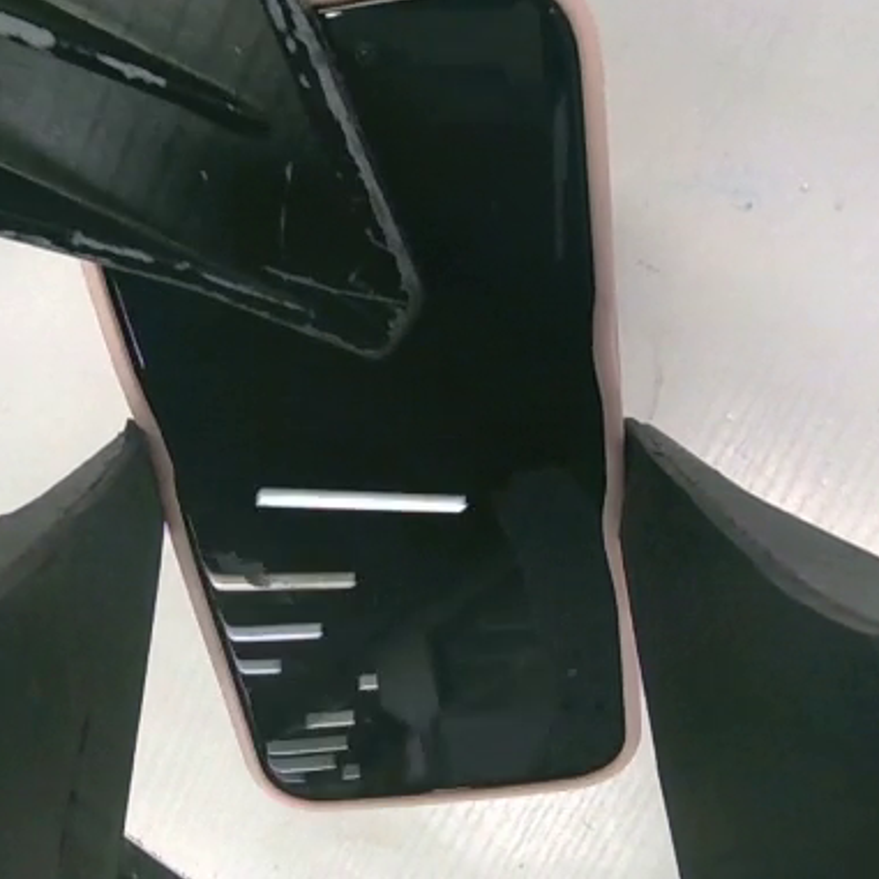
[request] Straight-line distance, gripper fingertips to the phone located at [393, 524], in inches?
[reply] Around 0.5 in.
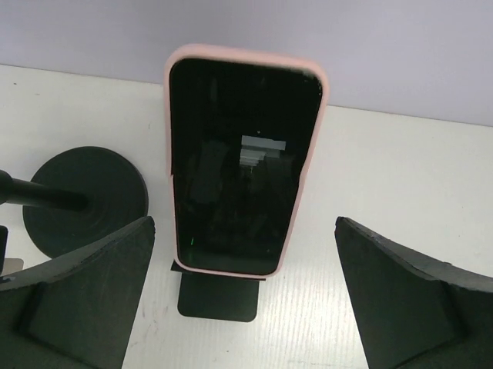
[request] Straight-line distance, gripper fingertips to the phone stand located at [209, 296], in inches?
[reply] Around 6.1 in.
